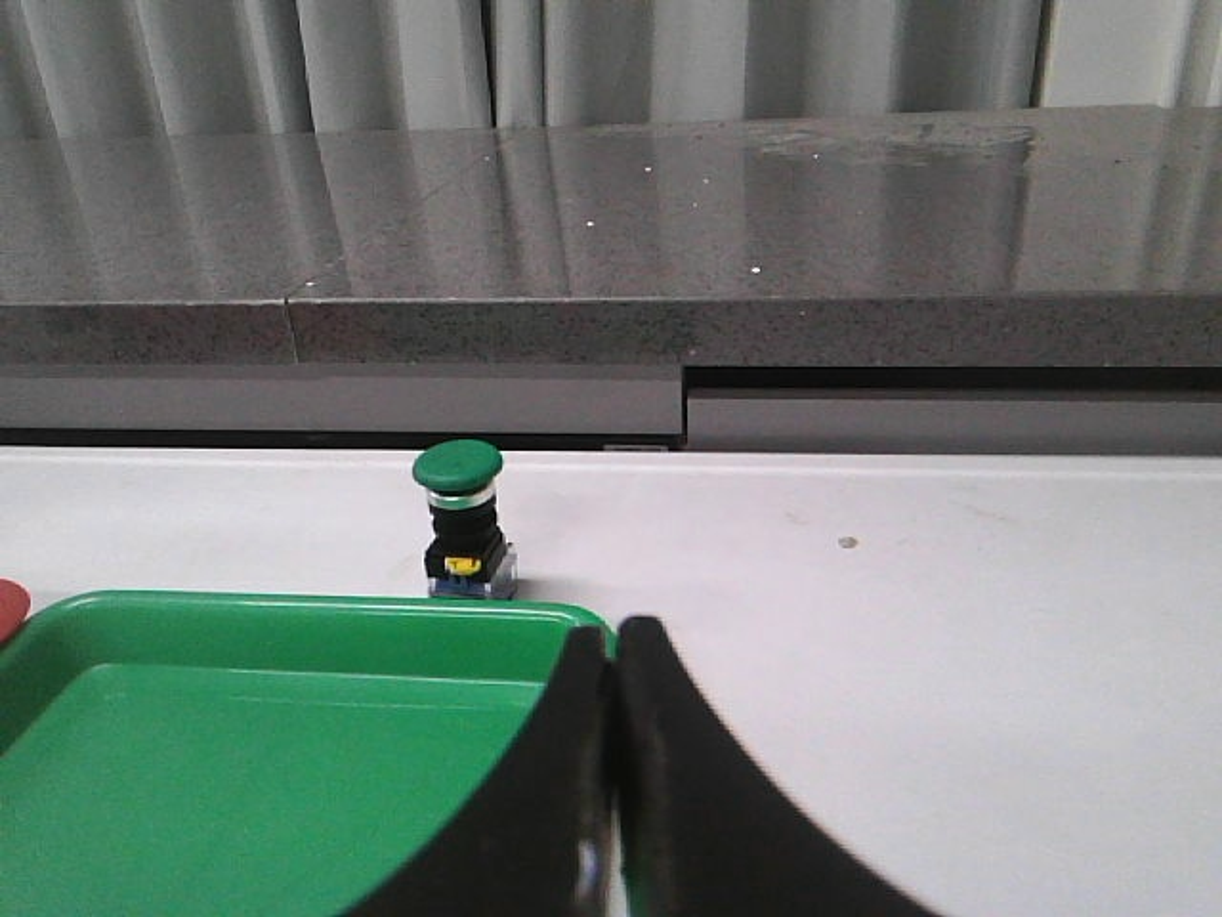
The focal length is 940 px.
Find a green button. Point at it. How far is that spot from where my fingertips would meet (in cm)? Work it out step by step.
Where the fingertips would meet: at (629, 694), depth ~ 11.7 cm
Green button: at (461, 467), depth ~ 39.4 cm
Ahead = object depth - fingertip depth = 39.4 - 11.7 = 27.7 cm
Right of the fingertips ~ -6.3 cm
Down from the fingertips ~ -1.9 cm
Distance = sqrt(ahead**2 + right**2 + down**2) = sqrt(27.7**2 + (-6.3)**2 + (-1.9)**2) = 28.5 cm
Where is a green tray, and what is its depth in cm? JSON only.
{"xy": [214, 753], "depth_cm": 35.6}
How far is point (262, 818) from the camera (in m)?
0.328
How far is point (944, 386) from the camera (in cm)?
53.8
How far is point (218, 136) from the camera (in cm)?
112.5
